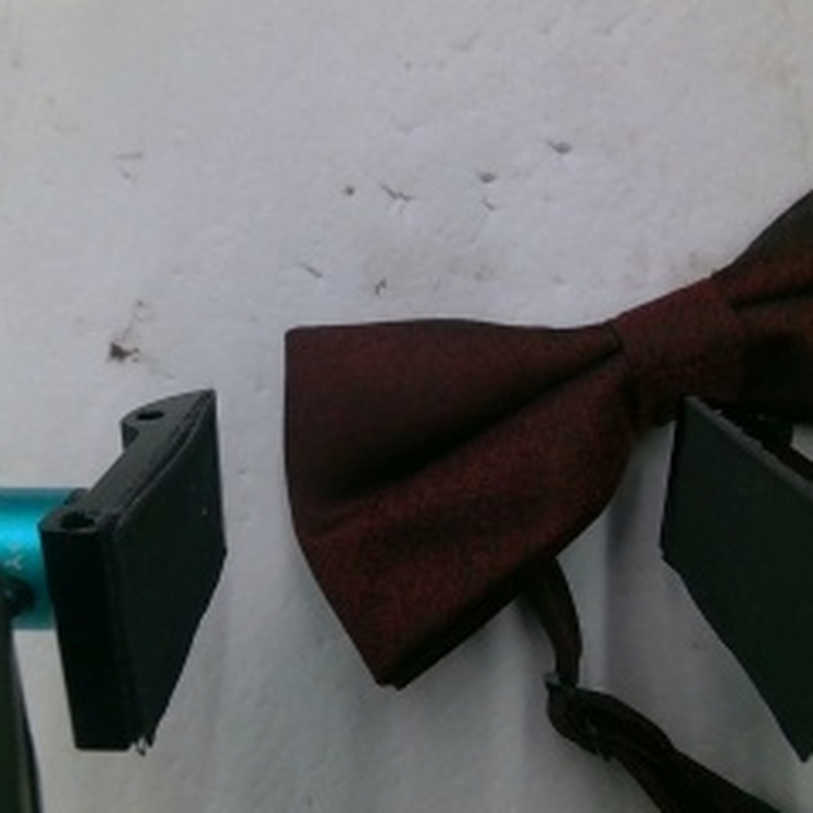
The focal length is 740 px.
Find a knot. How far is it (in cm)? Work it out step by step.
Position in the image: (685, 337)
Opposite edges: (631, 368), (743, 330)
Size in the image = √((743 - 631)² + (368 - 330)²) = 118 px
Physical size ≈ 1.6 cm
Distance = focal length × physical size / size in the image = 740 × 1.6 / 118 = 10.0 cm
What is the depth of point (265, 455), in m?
0.129
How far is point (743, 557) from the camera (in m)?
0.079
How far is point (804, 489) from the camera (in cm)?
6.9
